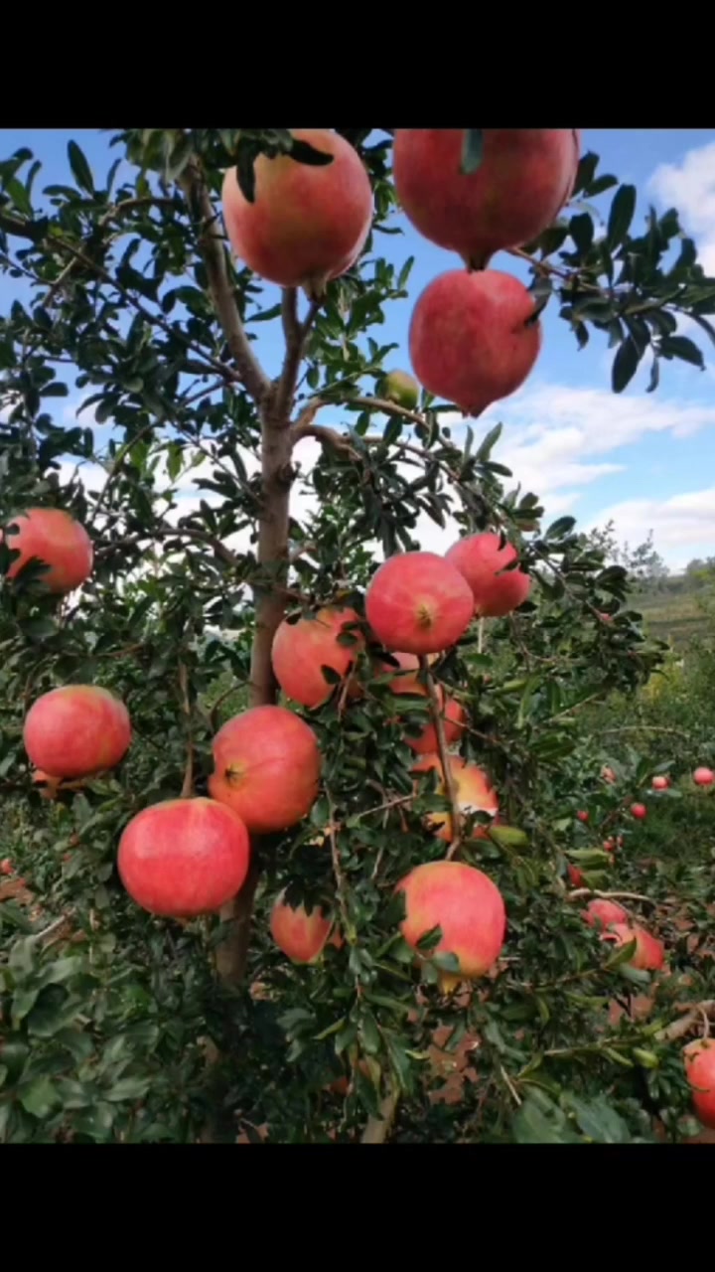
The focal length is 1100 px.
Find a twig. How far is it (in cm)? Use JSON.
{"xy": [222, 285], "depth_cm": 89.1}
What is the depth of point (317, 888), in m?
0.957
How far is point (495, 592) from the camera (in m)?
1.088
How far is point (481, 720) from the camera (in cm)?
100.7
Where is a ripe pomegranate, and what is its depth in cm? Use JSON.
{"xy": [488, 191], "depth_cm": 61.1}
